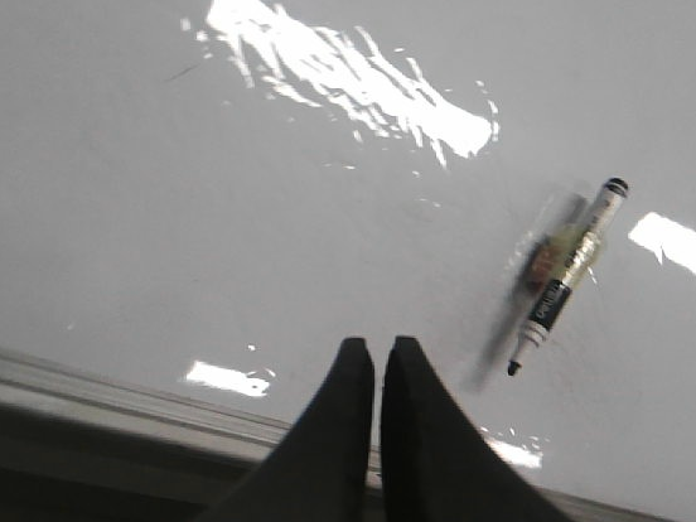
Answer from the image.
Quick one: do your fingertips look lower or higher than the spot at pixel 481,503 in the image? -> Higher.
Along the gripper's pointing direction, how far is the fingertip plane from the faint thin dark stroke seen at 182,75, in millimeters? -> 170 mm.
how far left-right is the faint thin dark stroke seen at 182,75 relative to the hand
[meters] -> 0.082 m left.
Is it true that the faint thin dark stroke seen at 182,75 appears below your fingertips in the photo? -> No.
